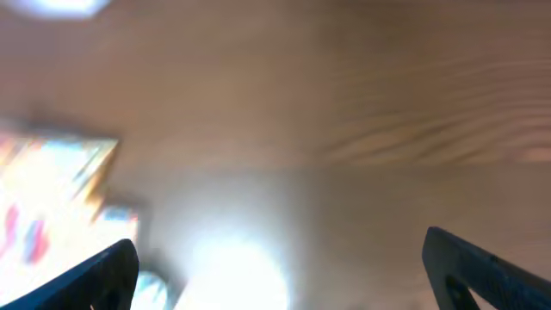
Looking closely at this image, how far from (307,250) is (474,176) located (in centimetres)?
22.5

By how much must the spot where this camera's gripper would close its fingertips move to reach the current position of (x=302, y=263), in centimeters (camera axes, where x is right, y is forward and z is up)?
(3.8, 26.3, -10.5)

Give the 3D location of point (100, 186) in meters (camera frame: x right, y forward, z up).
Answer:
(-0.223, 0.358, -0.042)

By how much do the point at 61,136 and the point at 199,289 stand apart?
0.871 ft

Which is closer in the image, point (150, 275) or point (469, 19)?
point (469, 19)

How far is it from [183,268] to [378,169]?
0.280m

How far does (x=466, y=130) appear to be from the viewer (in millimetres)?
336

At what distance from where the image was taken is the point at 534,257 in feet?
1.129

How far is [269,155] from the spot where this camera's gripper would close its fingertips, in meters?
0.254

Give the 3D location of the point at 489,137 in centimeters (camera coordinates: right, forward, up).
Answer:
(26.3, 33.6, 2.0)

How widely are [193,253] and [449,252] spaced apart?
33.7 cm

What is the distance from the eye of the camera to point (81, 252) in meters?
0.366

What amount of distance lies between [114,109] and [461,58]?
1.403 feet

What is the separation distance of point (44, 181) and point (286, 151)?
12.22 inches

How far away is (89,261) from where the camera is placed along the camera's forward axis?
0.246ft

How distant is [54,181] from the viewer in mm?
352

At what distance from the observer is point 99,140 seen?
35.2cm

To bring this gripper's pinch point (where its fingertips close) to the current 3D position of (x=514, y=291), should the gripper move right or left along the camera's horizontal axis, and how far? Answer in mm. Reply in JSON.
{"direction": "right", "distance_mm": 53}

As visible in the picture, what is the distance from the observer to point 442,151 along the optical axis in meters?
0.339

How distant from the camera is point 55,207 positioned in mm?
356

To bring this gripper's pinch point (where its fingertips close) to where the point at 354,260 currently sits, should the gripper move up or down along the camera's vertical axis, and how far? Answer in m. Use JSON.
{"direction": "down", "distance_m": 0.101}

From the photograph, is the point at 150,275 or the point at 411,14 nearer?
the point at 411,14

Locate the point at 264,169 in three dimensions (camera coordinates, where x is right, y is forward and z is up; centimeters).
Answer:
(-1.0, 34.9, -1.9)

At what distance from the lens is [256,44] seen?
33.6 cm
